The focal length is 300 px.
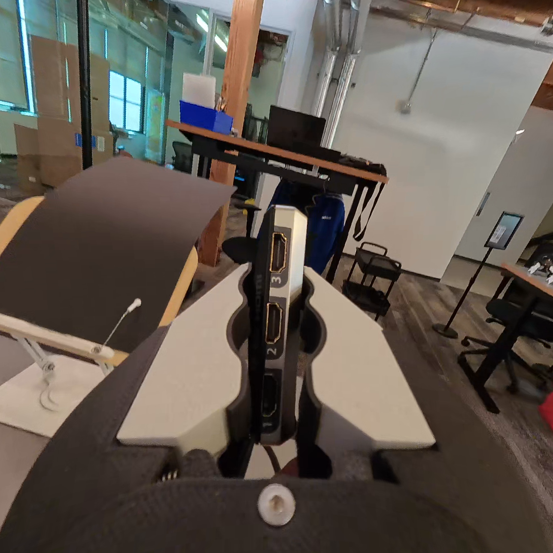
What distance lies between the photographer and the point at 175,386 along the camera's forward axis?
0.237 feet

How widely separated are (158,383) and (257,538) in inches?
1.66

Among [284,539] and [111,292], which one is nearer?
[284,539]

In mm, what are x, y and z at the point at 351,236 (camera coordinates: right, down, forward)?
(1148, -580, 4669)

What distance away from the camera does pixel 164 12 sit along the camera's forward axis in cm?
400.0

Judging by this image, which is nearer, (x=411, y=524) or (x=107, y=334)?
(x=411, y=524)

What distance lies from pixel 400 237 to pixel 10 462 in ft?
15.518

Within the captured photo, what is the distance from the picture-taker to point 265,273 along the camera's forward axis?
11.3cm

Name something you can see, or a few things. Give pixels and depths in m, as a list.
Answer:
- HDMI switch [279,311]: 0.111 m
- laptop stand [79,261]: 0.500 m

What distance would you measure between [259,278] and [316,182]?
64.42 inches

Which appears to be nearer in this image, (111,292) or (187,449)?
(187,449)

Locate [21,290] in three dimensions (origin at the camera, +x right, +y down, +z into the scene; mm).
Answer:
(-399, 24, 469)

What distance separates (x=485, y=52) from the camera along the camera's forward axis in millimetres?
3740

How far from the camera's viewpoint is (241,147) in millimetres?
1741

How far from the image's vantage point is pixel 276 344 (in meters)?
0.109

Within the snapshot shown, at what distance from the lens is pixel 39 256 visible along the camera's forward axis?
1.631 ft

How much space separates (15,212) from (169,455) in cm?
66.4

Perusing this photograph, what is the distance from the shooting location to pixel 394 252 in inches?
180.93
